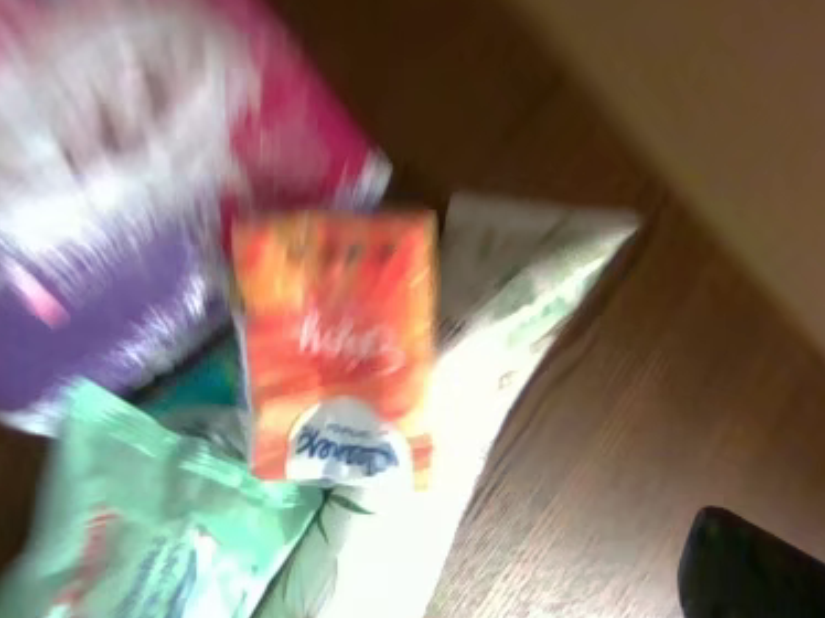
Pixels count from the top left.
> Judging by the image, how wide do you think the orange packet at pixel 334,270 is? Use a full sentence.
The physical width of the orange packet at pixel 334,270 comes out to 4.7 centimeters.
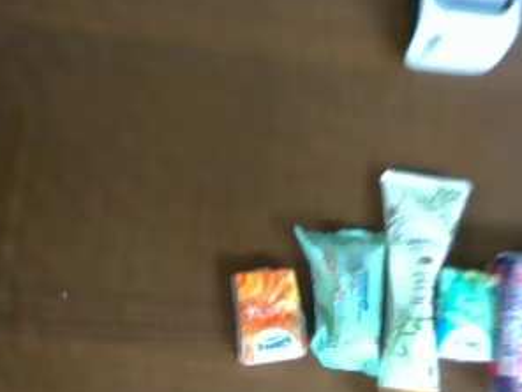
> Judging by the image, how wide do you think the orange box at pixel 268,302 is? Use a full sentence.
The physical width of the orange box at pixel 268,302 comes out to 5.4 centimeters.
